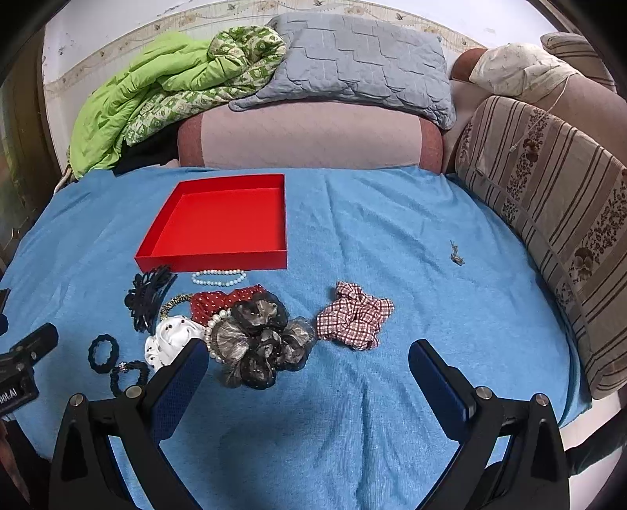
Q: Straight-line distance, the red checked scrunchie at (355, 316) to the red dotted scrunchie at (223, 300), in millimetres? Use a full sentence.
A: The straight-line distance between the red checked scrunchie at (355, 316) and the red dotted scrunchie at (223, 300) is 151 mm.
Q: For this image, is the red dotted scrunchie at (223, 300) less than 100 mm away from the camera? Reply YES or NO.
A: NO
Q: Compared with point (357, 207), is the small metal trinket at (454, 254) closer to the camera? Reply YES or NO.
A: YES
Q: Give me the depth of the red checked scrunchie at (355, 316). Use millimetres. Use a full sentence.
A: The distance from the camera to the red checked scrunchie at (355, 316) is 259 mm.
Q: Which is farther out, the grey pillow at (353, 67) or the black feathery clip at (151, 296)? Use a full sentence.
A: Of the grey pillow at (353, 67) and the black feathery clip at (151, 296), the one farther from the camera is the grey pillow.
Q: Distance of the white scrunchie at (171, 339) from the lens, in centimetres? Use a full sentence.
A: The white scrunchie at (171, 339) lies at roughly 18.9 cm from the camera.
